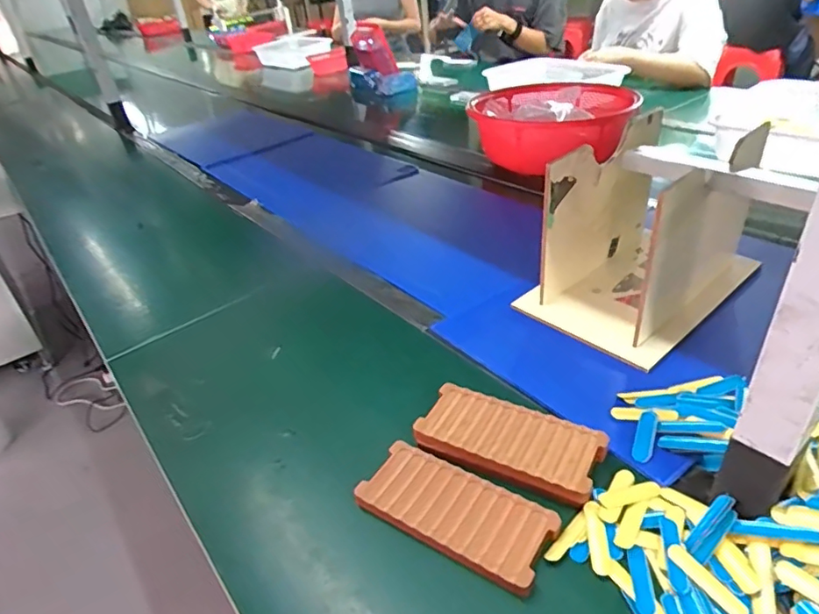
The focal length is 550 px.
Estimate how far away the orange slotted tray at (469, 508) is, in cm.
49.0
